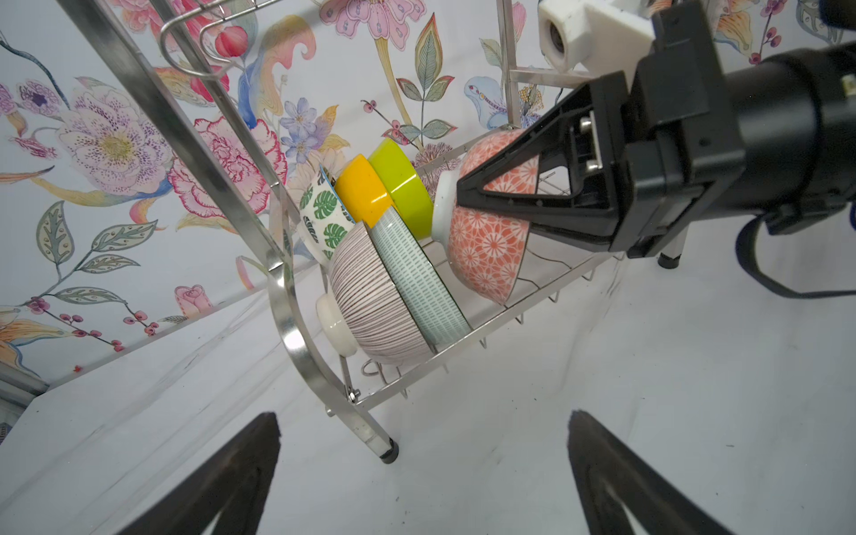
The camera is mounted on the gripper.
Is the lime green bowl seen at (402, 183) positioned to the right of the end effector? (Y/N)
Answer: N
Toward which side of the picture must the leaf-print bowl seen at (328, 221) be pushed to come into line with the gripper?
Answer: right
Can you tell me whether moving the gripper 40 centimeters forward would leave its fingertips short of the lime green bowl seen at (402, 183)? (Y/N)
Answer: N
